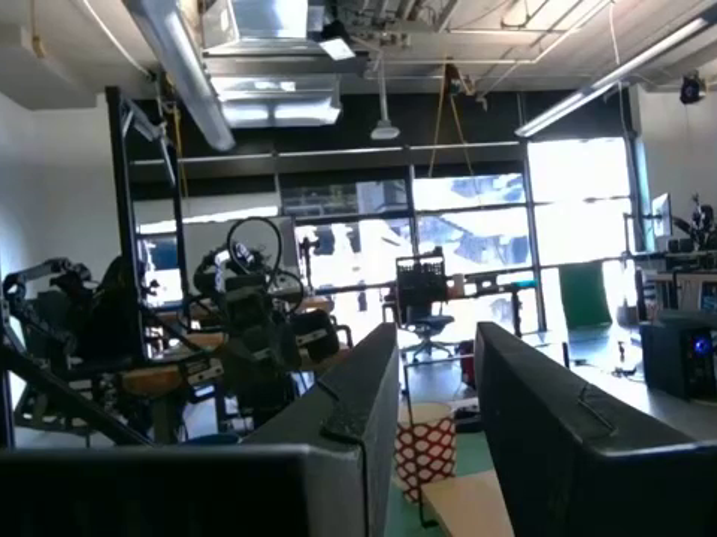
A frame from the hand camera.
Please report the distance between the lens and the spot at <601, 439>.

5.8 cm.

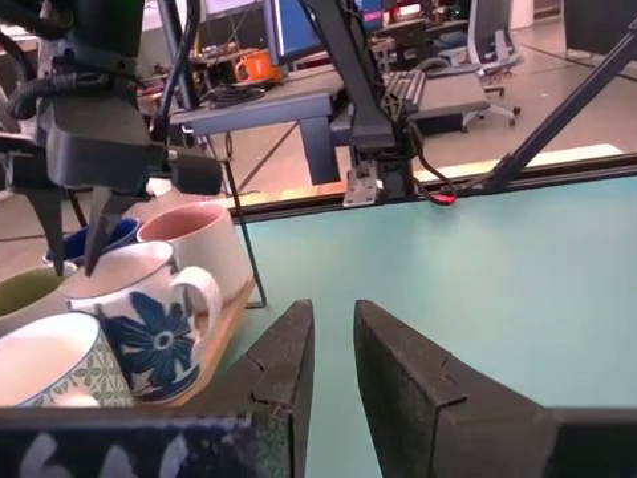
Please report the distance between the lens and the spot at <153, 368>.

30.7 cm.

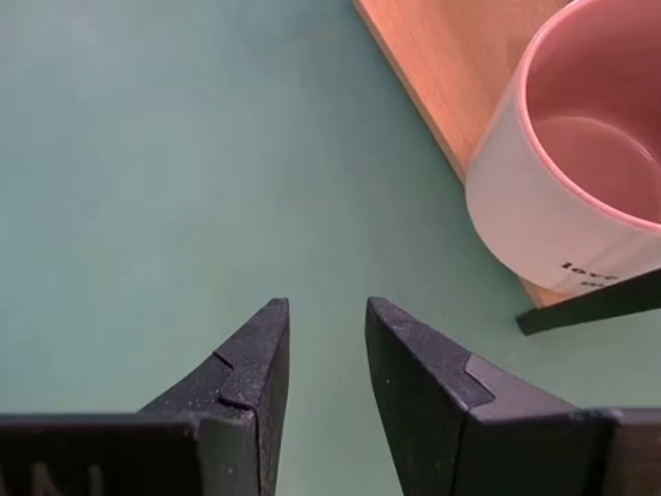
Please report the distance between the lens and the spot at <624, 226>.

14.1 cm.

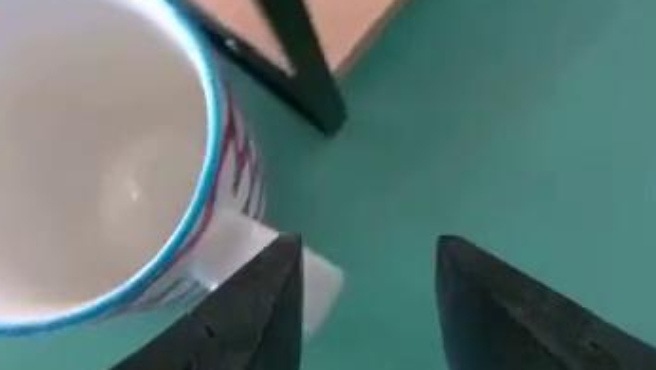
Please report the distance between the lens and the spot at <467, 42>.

23.1 cm.

